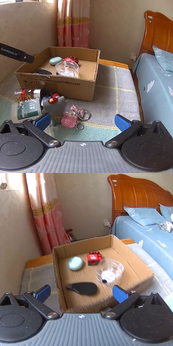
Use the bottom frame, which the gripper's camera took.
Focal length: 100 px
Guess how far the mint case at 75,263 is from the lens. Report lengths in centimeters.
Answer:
33.1 centimeters.
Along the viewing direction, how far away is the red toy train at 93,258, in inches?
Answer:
13.4 inches.
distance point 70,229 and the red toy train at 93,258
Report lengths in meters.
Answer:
1.126 meters.
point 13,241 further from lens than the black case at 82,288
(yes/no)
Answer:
Yes.
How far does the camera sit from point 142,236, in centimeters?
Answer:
81.3 centimeters.
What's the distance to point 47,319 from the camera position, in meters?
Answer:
0.052 meters.
